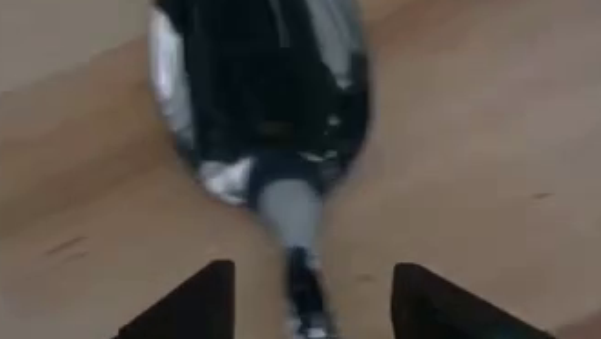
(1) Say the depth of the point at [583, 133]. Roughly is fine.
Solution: 5 inches
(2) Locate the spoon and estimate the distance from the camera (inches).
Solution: [264, 59], 4 inches
